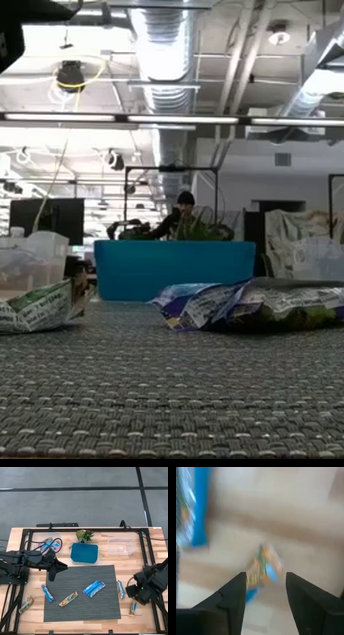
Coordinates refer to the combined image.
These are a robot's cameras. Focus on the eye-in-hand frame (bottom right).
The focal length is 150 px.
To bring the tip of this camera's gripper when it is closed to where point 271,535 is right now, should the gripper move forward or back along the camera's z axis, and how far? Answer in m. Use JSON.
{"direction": "forward", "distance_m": 0.070}

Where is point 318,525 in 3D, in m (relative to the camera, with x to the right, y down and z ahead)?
(0.066, -0.029, 0.174)

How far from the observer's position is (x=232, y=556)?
19.0cm

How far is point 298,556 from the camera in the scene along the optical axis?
0.607ft

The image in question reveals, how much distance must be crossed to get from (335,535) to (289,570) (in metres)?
0.067

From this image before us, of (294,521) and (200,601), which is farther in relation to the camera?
(200,601)

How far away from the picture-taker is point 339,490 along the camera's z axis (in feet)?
0.532

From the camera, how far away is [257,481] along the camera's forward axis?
6.43 inches

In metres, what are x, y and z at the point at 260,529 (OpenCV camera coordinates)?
(0.001, -0.025, 0.178)

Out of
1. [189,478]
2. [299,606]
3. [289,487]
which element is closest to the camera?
[299,606]

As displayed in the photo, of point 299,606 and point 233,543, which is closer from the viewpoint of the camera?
point 299,606

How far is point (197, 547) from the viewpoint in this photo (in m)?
0.171

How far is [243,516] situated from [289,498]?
0.178 ft

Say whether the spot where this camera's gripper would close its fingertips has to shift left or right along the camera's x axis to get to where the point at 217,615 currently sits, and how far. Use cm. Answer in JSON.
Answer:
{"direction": "left", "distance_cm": 1.8}

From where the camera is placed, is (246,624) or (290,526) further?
(246,624)

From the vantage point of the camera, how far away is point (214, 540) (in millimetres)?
184

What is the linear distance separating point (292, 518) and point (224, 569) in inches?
4.13

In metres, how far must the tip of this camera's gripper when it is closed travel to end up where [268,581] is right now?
0.084

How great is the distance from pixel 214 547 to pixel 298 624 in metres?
0.136

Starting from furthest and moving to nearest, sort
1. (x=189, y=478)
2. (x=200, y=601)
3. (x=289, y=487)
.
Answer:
(x=200, y=601)
(x=289, y=487)
(x=189, y=478)

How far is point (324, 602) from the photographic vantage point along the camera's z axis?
0.214 ft

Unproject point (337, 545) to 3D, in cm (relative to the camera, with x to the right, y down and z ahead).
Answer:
(8.9, -0.7, 17.9)

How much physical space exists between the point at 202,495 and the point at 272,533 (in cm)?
8.5

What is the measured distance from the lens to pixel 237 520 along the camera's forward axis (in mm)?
176

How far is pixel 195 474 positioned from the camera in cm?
13.9

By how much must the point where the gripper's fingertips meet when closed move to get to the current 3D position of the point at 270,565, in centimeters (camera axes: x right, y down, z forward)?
(0.7, -0.3, 6.8)

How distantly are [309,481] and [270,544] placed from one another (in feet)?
0.259
